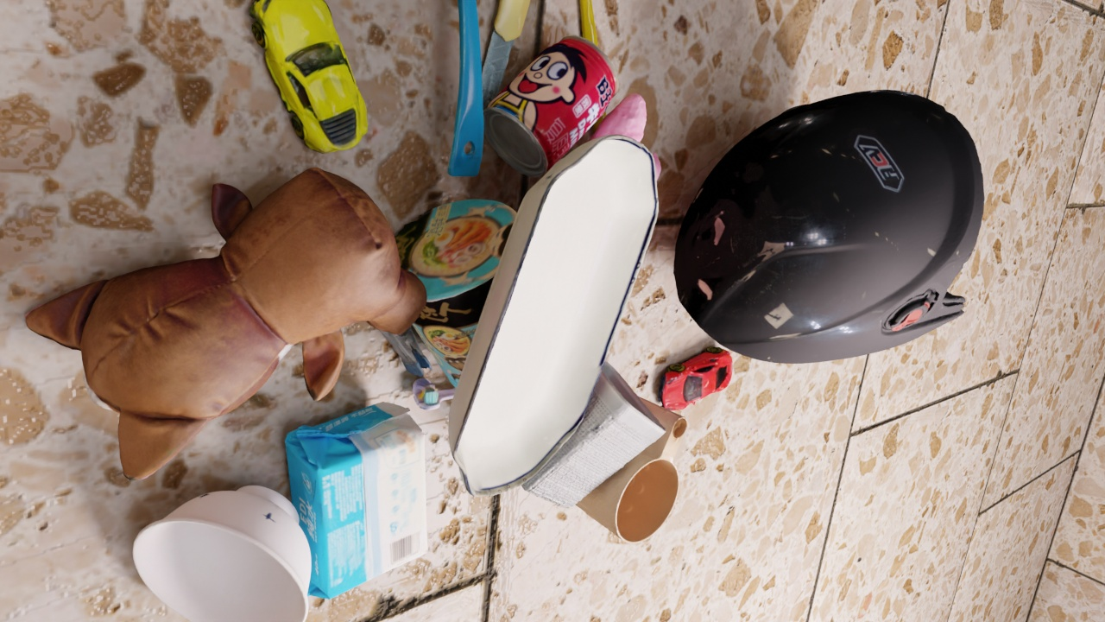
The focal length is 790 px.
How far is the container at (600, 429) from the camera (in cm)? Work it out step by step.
Edges: (620, 375), (539, 497)
Physical span ≈ 12.7 cm
Apparent span = √((620 - 539)² + (497 - 375)²) = 146 px
Depth = focal length · physical span / apparent span = 790 · 12.7 / 146 = 68.7 cm
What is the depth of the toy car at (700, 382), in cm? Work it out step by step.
Edges: (659, 396), (732, 360)
Physical span ≈ 8.8 cm
Apparent span = √((732 - 659)² + (396 - 360)²) = 81 px
Depth = focal length · physical span / apparent span = 790 · 8.8 / 81 = 85.8 cm
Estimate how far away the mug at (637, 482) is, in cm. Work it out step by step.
Edges: (679, 414), (610, 532)
Physical span ≈ 12.8 cm
Apparent span = √((679 - 610)² + (532 - 414)²) = 137 px
Depth = focal length · physical span / apparent span = 790 · 12.8 / 137 = 73.8 cm
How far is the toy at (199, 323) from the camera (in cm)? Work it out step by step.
Edges: (100, 399), (384, 214)
Physical span ≈ 20.1 cm
Apparent span = √((384 - 100)² + (399 - 214)²) = 339 px
Depth = focal length · physical span / apparent span = 790 · 20.1 / 339 = 46.8 cm
